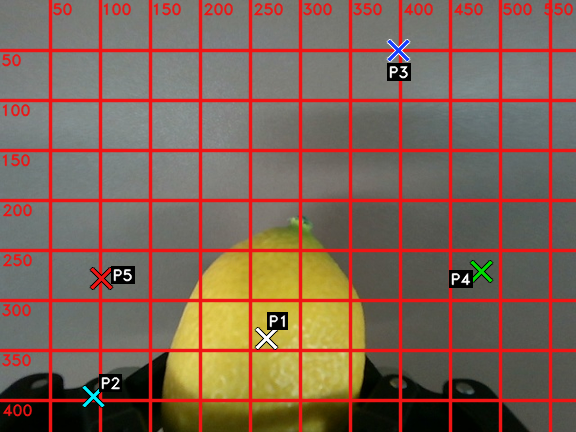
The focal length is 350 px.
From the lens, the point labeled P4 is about 21.6 cm away.
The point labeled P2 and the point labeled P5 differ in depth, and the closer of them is the point labeled P2.
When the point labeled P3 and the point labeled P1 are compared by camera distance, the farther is the point labeled P3.
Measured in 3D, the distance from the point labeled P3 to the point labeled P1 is 16.8 cm.
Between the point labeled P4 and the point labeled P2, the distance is 21.2 cm.
